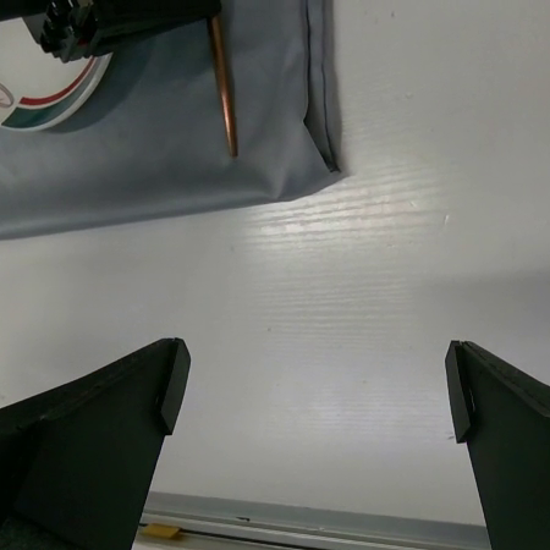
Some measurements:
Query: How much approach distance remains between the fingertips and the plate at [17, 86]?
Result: 11.0in
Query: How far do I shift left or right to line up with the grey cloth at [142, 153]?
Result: left 5.3in
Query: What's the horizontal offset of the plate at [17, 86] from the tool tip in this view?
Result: left 9.6in
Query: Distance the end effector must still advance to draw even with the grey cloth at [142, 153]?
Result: 8.6in
